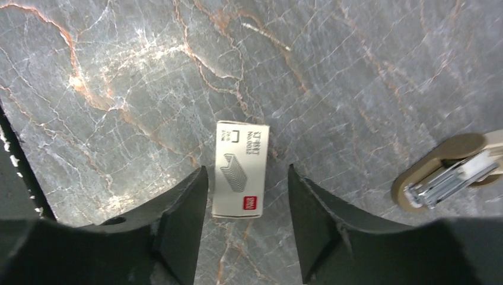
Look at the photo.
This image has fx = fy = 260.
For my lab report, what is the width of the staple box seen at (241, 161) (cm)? I'd put it at 3.1 centimetres.
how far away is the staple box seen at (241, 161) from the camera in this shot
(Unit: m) Around 0.151 metres.
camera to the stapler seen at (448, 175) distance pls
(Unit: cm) Looks like 16.4 centimetres.
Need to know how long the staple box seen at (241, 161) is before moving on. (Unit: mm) Around 60 millimetres, longest side.
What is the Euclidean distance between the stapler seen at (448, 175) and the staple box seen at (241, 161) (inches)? Somewhere around 5.3 inches.
